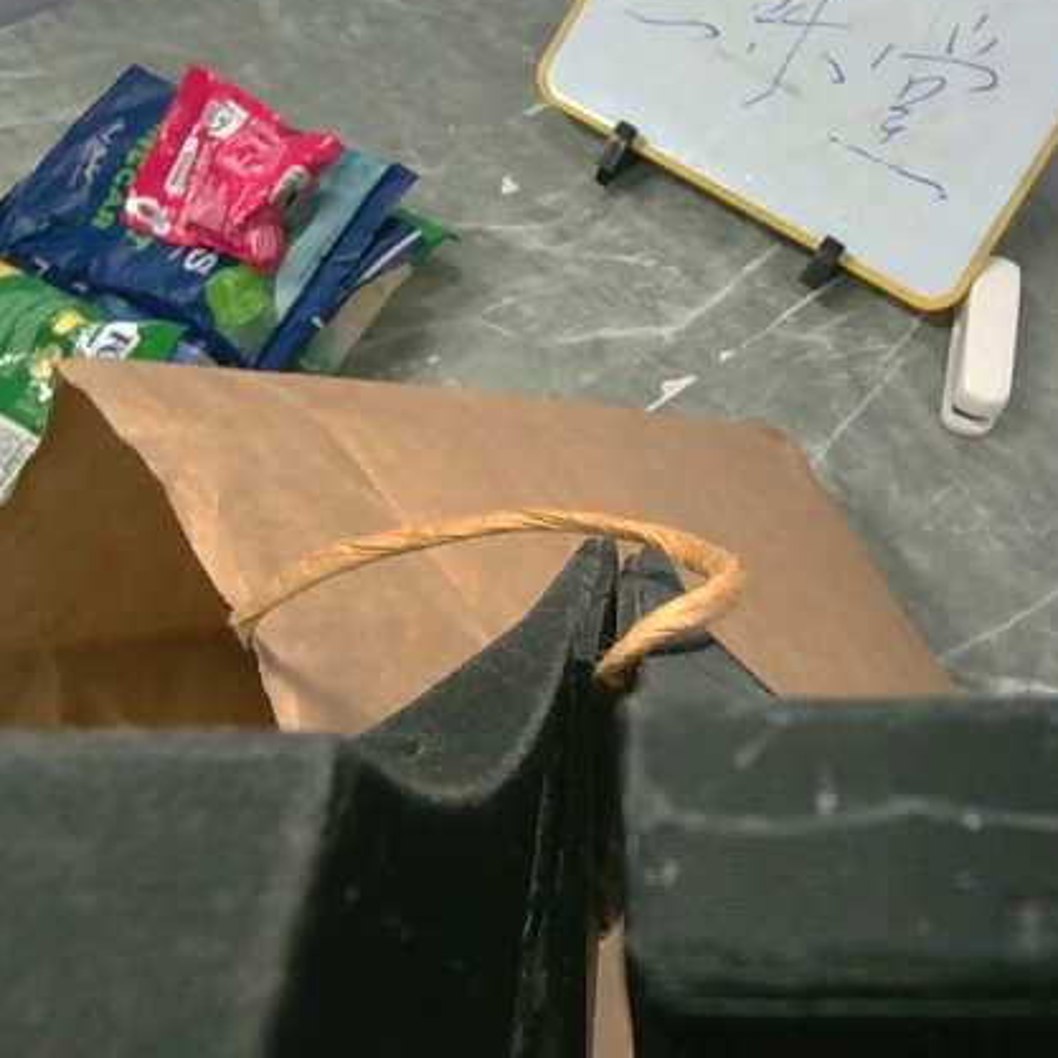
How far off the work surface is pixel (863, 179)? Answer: Approximately 51 mm.
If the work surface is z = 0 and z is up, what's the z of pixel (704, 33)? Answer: Approximately 70 mm.
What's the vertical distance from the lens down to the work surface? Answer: Approximately 470 mm.
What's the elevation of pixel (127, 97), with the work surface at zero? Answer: Approximately 62 mm.
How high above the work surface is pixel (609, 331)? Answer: Approximately 0 mm.
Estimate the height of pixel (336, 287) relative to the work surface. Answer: Approximately 59 mm.
